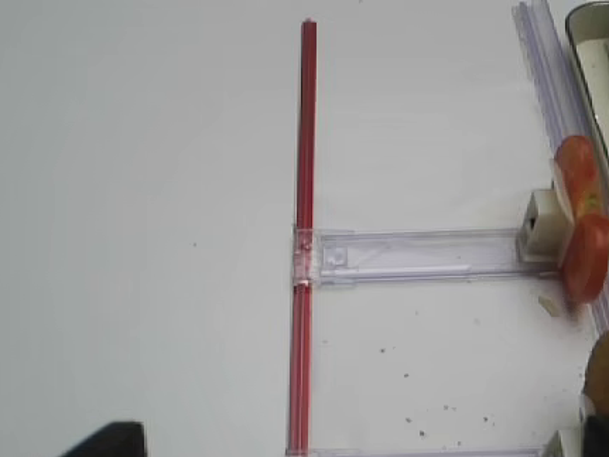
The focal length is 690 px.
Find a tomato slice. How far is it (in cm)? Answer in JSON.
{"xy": [582, 269], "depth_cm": 34.8}
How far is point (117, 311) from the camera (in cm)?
39.4
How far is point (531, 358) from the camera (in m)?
0.370
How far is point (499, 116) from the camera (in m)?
0.472
